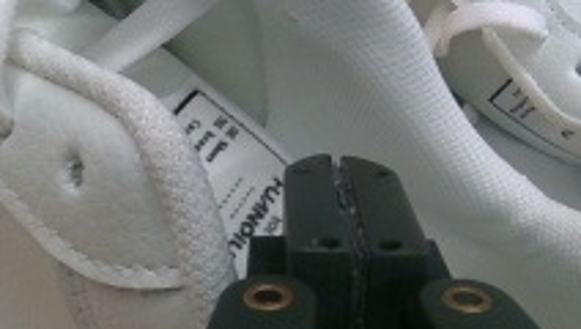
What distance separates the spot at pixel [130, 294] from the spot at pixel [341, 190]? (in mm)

42 millimetres

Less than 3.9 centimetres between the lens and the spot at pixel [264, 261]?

No

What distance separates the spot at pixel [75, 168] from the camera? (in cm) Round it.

10 centimetres

